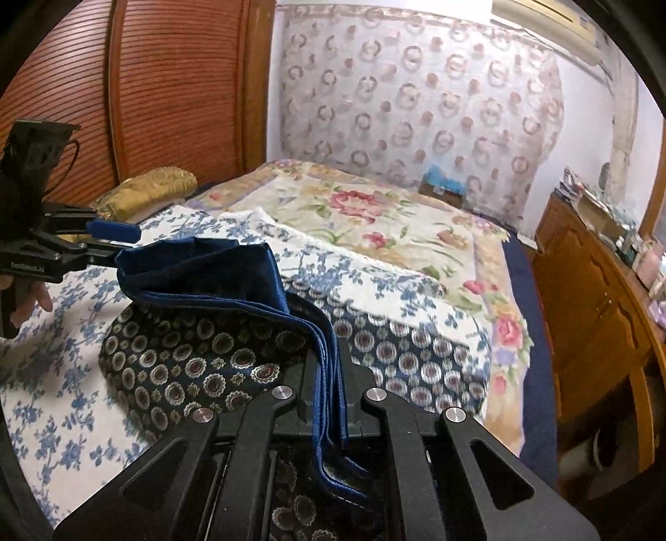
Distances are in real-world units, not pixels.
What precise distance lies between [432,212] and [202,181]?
110.0 centimetres

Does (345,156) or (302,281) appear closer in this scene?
(302,281)

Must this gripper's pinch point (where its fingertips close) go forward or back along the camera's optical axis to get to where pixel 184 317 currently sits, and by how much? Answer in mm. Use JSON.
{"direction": "forward", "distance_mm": 24}

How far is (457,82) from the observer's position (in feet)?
3.980

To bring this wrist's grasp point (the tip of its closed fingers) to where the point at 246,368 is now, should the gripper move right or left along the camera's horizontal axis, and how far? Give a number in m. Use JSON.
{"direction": "left", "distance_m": 0.047}

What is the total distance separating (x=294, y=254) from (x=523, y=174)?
1.890 metres

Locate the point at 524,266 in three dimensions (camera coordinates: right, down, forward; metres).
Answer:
(0.841, -0.037, 0.855)

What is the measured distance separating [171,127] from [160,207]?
27.32 inches

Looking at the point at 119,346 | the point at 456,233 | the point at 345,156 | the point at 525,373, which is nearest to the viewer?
the point at 119,346

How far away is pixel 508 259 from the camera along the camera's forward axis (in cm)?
87.4

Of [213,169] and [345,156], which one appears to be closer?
[213,169]

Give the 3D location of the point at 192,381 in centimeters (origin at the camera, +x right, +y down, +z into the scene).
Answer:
(-7.8, 6.2, 12.5)

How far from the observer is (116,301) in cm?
22.3

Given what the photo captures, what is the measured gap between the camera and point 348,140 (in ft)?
5.965

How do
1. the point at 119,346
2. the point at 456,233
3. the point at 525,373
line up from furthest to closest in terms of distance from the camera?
1. the point at 456,233
2. the point at 525,373
3. the point at 119,346

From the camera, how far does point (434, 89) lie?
1.322 meters

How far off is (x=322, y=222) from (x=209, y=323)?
32.19 inches

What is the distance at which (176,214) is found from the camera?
38.0 centimetres

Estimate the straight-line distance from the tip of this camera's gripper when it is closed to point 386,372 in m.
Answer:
0.068

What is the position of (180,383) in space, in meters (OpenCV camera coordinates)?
(-0.087, 0.064, 0.123)

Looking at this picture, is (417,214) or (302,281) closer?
(302,281)

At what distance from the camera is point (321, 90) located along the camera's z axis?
1.635 m

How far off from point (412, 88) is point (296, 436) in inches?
78.68

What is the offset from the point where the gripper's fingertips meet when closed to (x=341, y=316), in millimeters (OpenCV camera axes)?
(10, -4, 71)

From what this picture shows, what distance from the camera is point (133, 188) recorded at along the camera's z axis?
0.369 m

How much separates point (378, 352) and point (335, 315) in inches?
1.76

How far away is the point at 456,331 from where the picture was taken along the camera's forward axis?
244 mm
